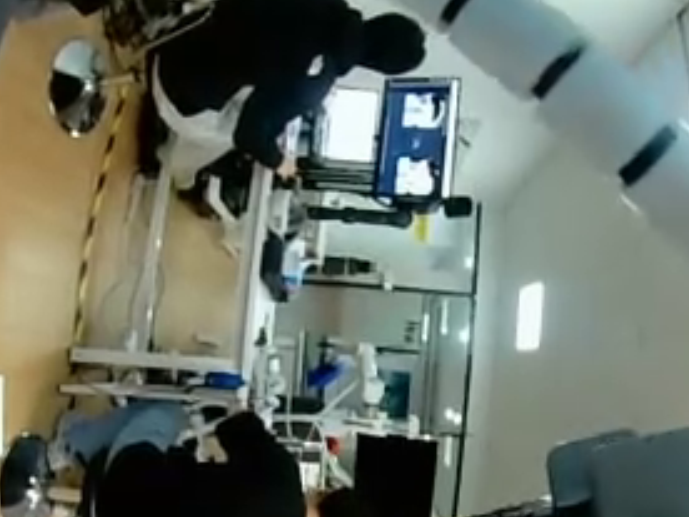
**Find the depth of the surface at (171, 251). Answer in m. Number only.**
2.98

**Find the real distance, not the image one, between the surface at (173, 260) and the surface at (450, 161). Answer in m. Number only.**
1.70

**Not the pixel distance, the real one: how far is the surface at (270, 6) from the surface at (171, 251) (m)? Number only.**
1.87

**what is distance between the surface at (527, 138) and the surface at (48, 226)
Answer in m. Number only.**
3.90

